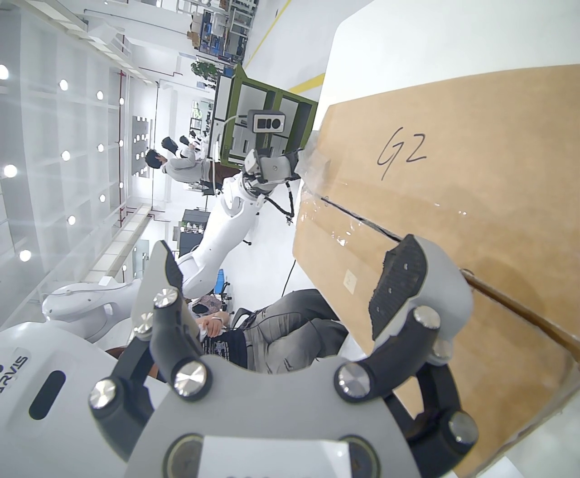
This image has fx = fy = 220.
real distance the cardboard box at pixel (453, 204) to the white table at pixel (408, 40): 41.0 centimeters
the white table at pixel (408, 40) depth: 35.5 centimeters
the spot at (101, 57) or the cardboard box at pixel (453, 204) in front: The cardboard box at pixel (453, 204)
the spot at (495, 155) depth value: 11.4 centimeters
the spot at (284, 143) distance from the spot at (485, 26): 180.8 centimeters
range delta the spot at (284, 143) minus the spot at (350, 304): 171.6 centimeters
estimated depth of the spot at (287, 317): 95.3 centimeters
